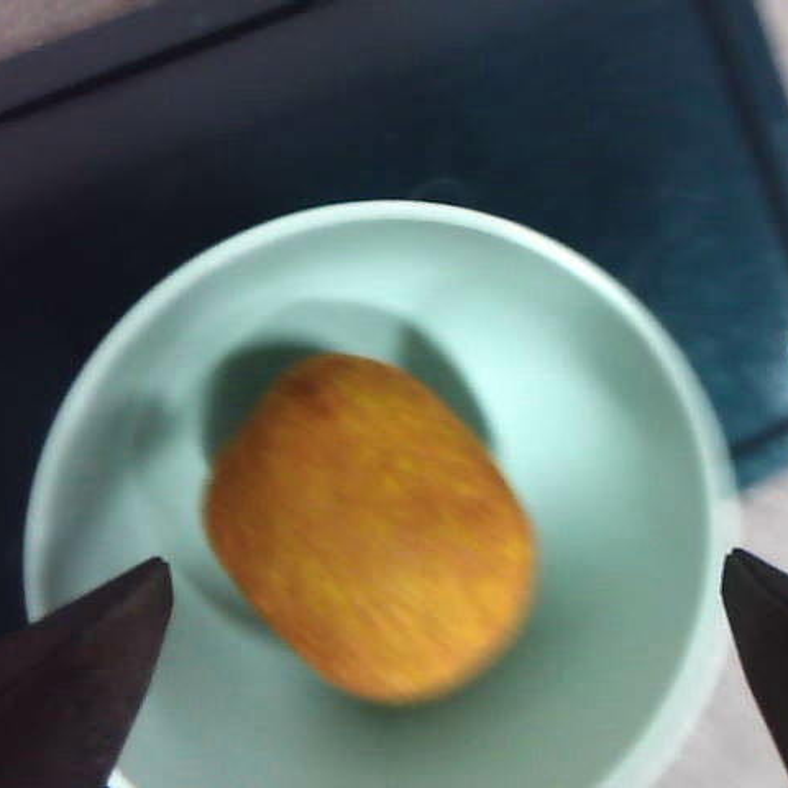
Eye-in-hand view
Measured from the fingertips, the rounded orange-brown fruit @ x=368, y=526 is 1 in away.
